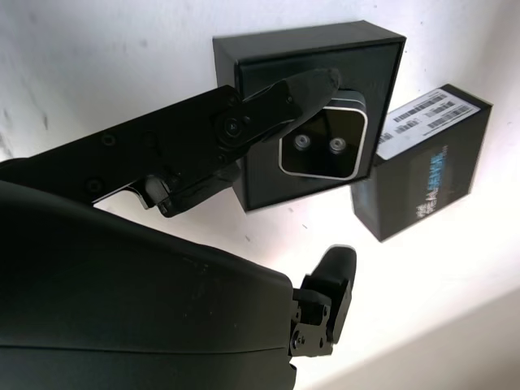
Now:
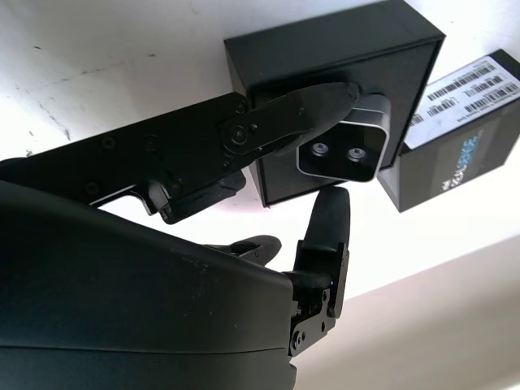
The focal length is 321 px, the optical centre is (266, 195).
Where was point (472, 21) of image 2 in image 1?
[422, 54]
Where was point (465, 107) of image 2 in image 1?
[428, 125]
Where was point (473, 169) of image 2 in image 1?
[443, 194]
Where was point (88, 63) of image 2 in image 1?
[81, 43]
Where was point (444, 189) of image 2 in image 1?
[419, 216]
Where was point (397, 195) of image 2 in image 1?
[376, 218]
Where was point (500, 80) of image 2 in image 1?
[453, 103]
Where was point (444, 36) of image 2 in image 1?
[405, 38]
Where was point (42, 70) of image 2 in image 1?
[34, 43]
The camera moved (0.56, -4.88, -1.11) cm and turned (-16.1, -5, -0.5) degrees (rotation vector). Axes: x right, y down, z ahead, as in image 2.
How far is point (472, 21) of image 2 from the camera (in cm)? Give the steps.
In image 1: (422, 54)
Lens distortion: small
Corrected for the turn = (422, 54) rotated by (16.1, 5, 0.5) degrees = (496, -83)
Shift in y = -83 − 21 = -104 px
Pixels from centre = -83 − 195 = -278 px
Depth = (focal length × move down − pixels from centre × move ahead) ÷ shift = (321 × (-4.88) − (-278) × (-1.11)) ÷ (-104) = (-1566.48 − 308.58) ÷ (-104) = -1875.06 ÷ (-104) = 18.0 cm
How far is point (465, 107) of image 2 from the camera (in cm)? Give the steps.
In image 1: (428, 125)
Lens distortion: small
Corrected for the turn = (428, 125) rotated by (16.1, 5, 0.5) degrees = (488, 16)
Shift in y = 16 − 107 = -91 px
Pixels from centre = 16 − 195 = -179 px
Depth = (focal length × move down − pixels from centre × move ahead) ÷ shift = (321 × (-4.88) − (-179) × (-1.11)) ÷ (-91) = (-1566.48 − 198.69) ÷ (-91) = -1765.17 ÷ (-91) = 19.4 cm
